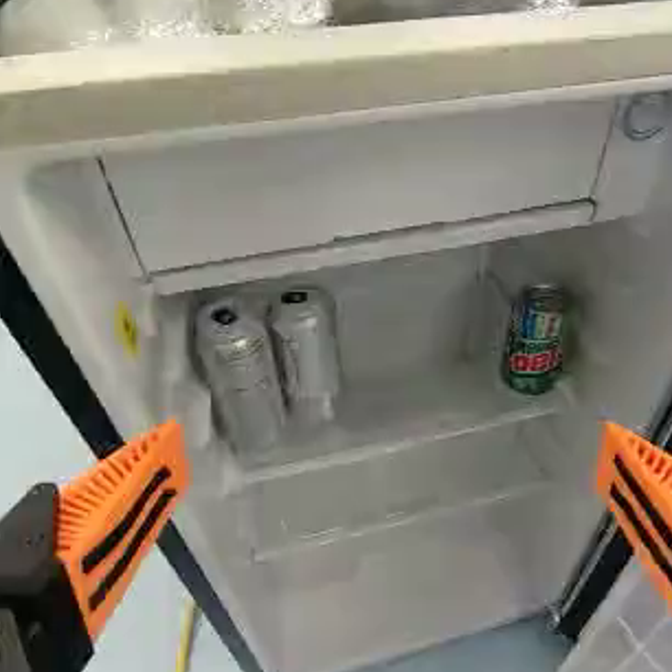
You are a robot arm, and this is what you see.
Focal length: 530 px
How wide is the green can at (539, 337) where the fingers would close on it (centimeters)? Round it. Approx. 6 cm.
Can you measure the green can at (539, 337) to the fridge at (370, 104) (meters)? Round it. Approx. 0.36 m.
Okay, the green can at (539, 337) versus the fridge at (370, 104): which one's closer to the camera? The fridge.
